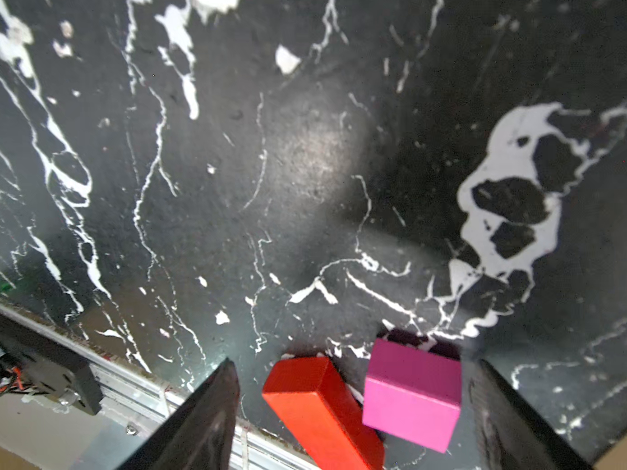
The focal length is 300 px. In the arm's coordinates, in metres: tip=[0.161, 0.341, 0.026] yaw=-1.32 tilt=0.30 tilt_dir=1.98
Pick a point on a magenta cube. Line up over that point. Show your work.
Magenta cube: at (412, 405)
Where the gripper would land: (369, 338)
Gap right in the picture ≈ 0.018 m
Gap up in the picture ≈ -0.011 m
Picture right, in the arm's axes = (cos(yaw), sin(yaw)) = (cos(-1.32), sin(-1.32)) = (0.248, -0.969)
Picture up, in the arm's axes = (-sin(yaw), cos(yaw)) = (0.969, 0.248)
Move = gap right × picture right + gap up × picture up = 0.018 × (0.248, -0.969) + (-0.011) × (0.969, 0.248) = (-0.006, -0.020) m
New position = tip + move = (0.161, 0.341) + (-0.006, -0.020) = (0.155, 0.321) m
Distance to move = √((-0.006)² + (-0.020)²) = 0.021 m
Lined up before the move (within 0.02 m)? 0.021 ≥ 0.02, so no
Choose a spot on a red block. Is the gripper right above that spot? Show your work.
Red block: at (306, 394)
Where the gripper would land: (369, 338)
Gap right in the picture ≈ -0.021 m
Gap up in the picture ≈ -0.025 m
Picture right, in the arm's axes = (cos(yaw), sin(yaw)) = (cos(-1.32), sin(-1.32)) = (0.248, -0.969)
Picture up, in the arm's axes = (-sin(yaw), cos(yaw)) = (0.969, 0.248)
Move = gap right × picture right + gap up × picture up = -0.021 × (0.248, -0.969) + (-0.025) × (0.969, 0.248) = (-0.029, 0.014) m
New position = tip + move = (0.161, 0.341) + (-0.029, 0.014) = (0.132, 0.355) m
Distance to move = √((-0.029)² + 0.014²) = 0.032 m
Lined up (within 0.02 m)? 0.032 ≥ 0.02, so no
